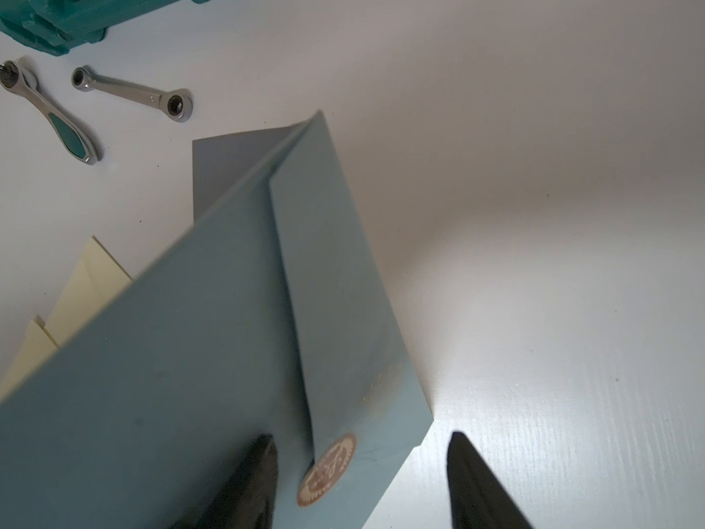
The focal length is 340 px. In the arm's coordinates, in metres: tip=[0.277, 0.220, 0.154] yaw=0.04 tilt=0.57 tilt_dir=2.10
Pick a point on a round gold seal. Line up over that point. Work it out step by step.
Round gold seal: pixel (328, 469)
Spot straight below the gripper: (420, 349)
Offset right in the image ≈ -0.023 m
Offset up in the image ≈ -0.025 m
Image right, in the arm's axes = (cos(yaw), sin(yaw)) = (cos(0.04), sin(0.04)) = (0.999, 0.040)
Image up, in the arm's axes = (-sin(yaw), cos(yaw)) = (-0.040, 0.999)
Move = offset right × image right + offset up × image up = -0.023 × (0.999, 0.040) + (-0.025) × (-0.040, 0.999) = (-0.022, -0.026) m
Target = tip + move = (0.277, 0.220) + (-0.022, -0.026) = (0.255, 0.194) m
Length of the move = √((-0.022)² + (-0.026)²) = 0.034 m
Lined up before moving (within 0.02 m)? 0.034 ≥ 0.02, so no
